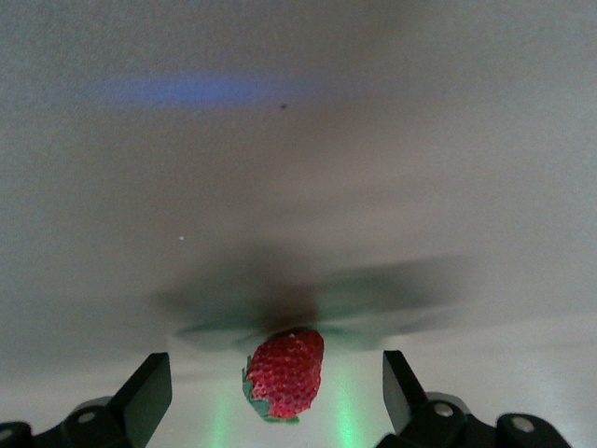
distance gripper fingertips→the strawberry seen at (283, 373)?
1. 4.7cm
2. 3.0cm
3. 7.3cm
2.
